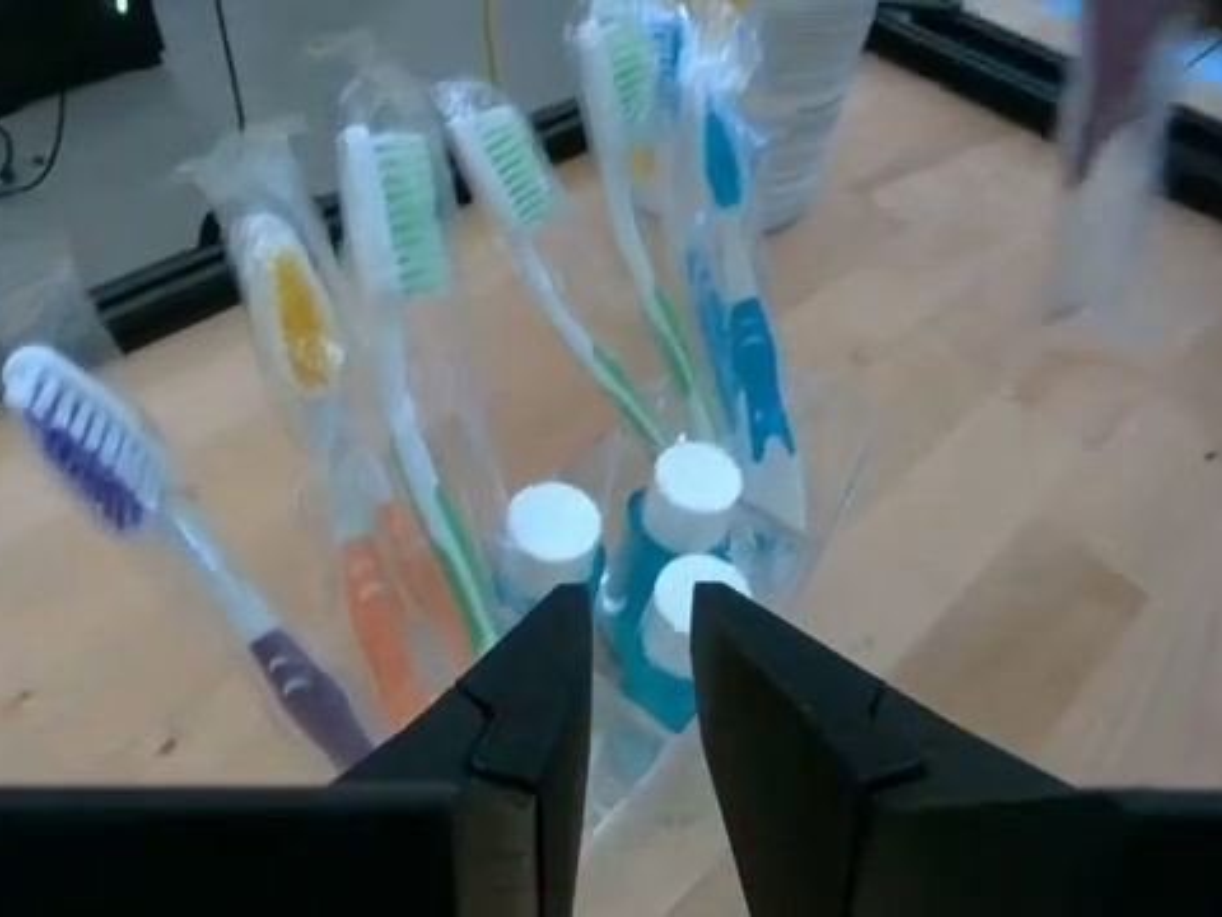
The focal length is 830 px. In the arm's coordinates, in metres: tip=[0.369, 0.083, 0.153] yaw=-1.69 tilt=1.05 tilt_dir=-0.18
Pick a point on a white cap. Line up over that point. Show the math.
White cap: at (696, 487)
Spot straight below the gripper: (534, 896)
Offset right in the picture ≈ 0.030 m
Offset up in the picture ≈ 0.071 m
Picture right, in the arm's axes = (cos(yaw), sin(yaw)) = (cos(-1.69), sin(-1.69)) = (-0.119, -0.993)
Picture up, in the arm's axes = (-sin(yaw), cos(yaw)) = (0.993, -0.119)
Move = offset right · picture right + offset up · picture up = 0.030 · (-0.119, -0.993) + 0.071 · (0.993, -0.119) = (0.067, -0.038) m
Goal = tip + move = (0.369, 0.083) + (0.067, -0.038) = (0.436, 0.045) m
Distance to move = √(0.067² + (-0.038)²) = 0.077 m
Lined up before moving (within 0.02 m)? 0.077 ≥ 0.02, so no
